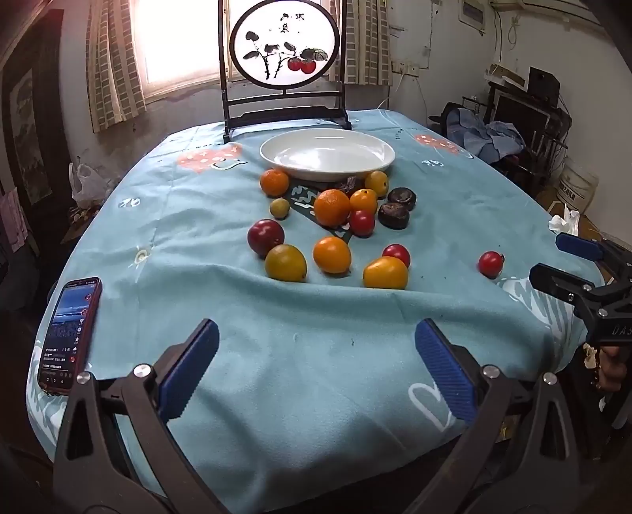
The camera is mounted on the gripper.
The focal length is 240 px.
From the camera's point of view, does the white oval plate at pixel (308, 154) need to move closer or farther to get to the yellow fruit at pixel (387, 272)?
closer

To place the orange-yellow fruit at pixel (332, 254) at the white oval plate at pixel (308, 154), would a person move it down or up in the picture?
up

The orange-yellow fruit at pixel (332, 254) is the target. Does the white oval plate at pixel (308, 154) need to go farther from the camera or closer to it to reach it? Answer with one word.
closer

